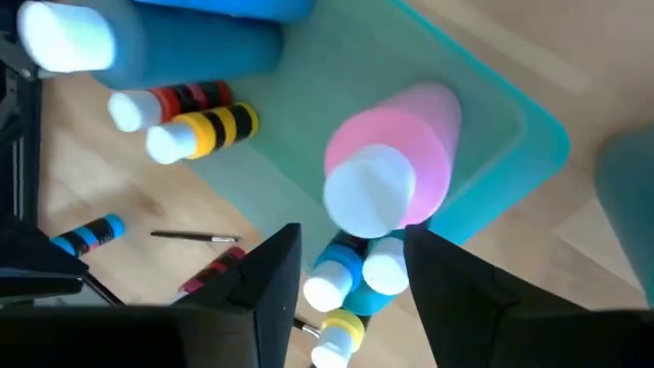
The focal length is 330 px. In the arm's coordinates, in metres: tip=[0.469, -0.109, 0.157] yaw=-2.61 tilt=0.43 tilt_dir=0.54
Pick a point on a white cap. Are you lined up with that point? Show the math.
White cap: pixel (66, 35)
Spot straight below the gripper: (429, 136)
Gap right in the image ≈ -0.120 m
Gap up in the image ≈ 0.064 m
Image right, in the arm's axes = (cos(yaw), sin(yaw)) = (cos(-2.61), sin(-2.61)) = (-0.862, -0.507)
Image up, in the arm's axes = (-sin(yaw), cos(yaw)) = (0.507, -0.862)
Move = gap right · image right + gap up · image up = -0.120 · (-0.862, -0.507) + 0.064 · (0.507, -0.862) = (0.136, 0.006) m
New position = tip + move = (0.469, -0.109) + (0.136, 0.006) = (0.605, -0.103) m
Distance to move = √(0.136² + 0.006²) = 0.136 m
Lined up (within 0.02 m)? 0.136 ≥ 0.02, so no
